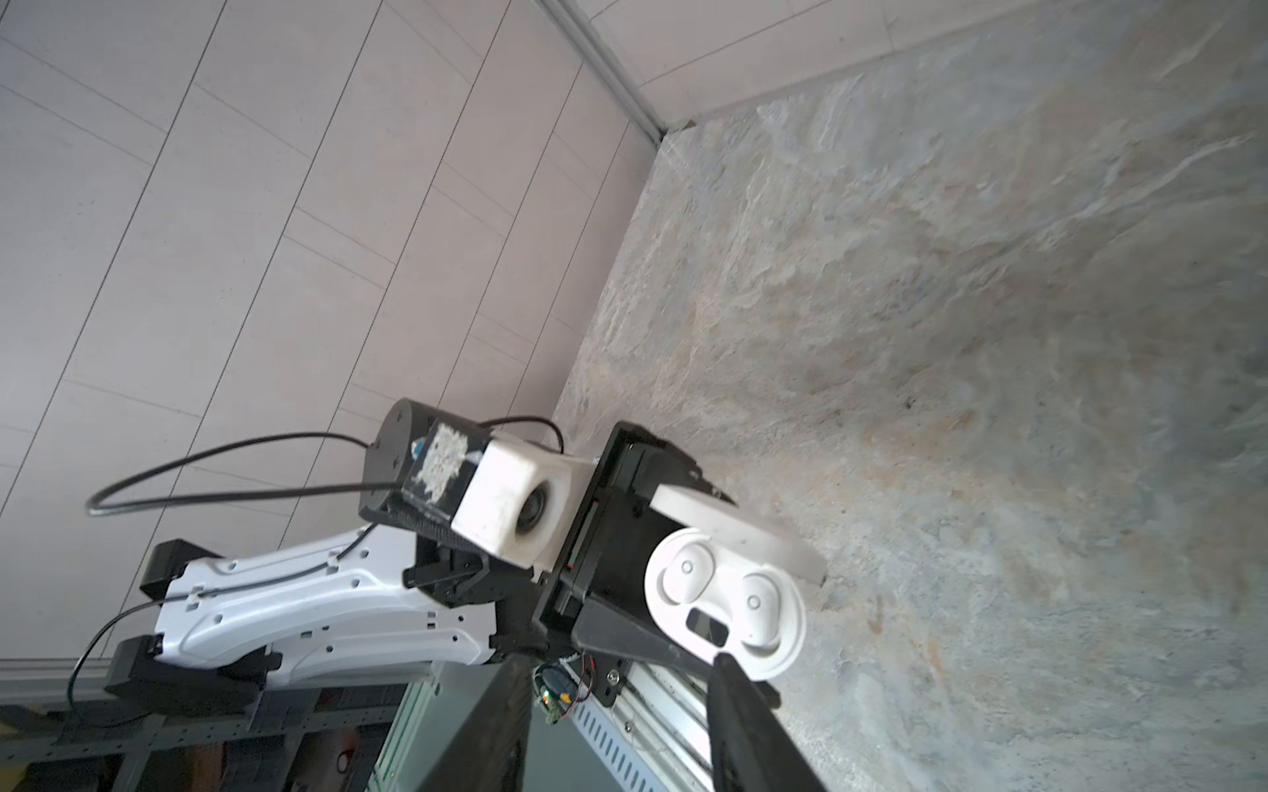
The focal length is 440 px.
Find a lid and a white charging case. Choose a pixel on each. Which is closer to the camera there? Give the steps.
Lid: at (741, 528), depth: about 13.3 cm
White charging case: at (722, 591), depth: about 16.1 cm
Compare the depths: 13.3 < 16.1
Closer to the camera: lid
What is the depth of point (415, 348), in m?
0.694
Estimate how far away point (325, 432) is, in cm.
64.5
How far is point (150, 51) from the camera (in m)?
0.468
